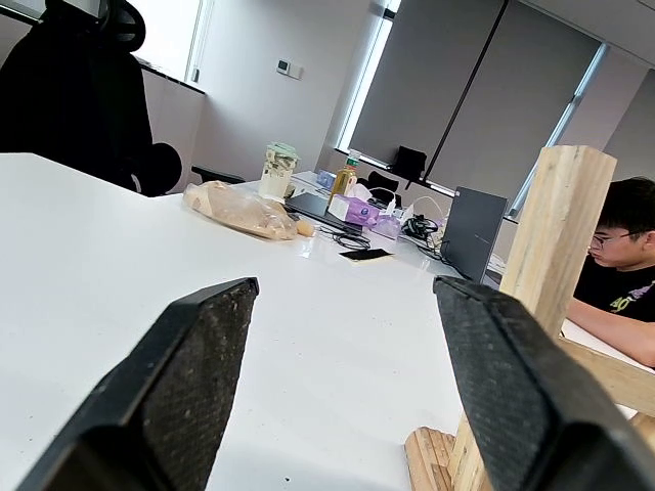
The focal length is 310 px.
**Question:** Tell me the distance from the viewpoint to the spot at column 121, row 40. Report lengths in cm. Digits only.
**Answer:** 96.8

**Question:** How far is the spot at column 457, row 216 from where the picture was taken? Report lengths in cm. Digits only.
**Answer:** 98.3

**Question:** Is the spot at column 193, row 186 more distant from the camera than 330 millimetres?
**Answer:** Yes

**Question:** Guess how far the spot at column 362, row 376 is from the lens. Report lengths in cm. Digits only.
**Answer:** 30.4

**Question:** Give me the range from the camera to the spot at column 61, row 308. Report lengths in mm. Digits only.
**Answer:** 239

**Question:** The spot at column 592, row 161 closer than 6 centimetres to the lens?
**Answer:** No

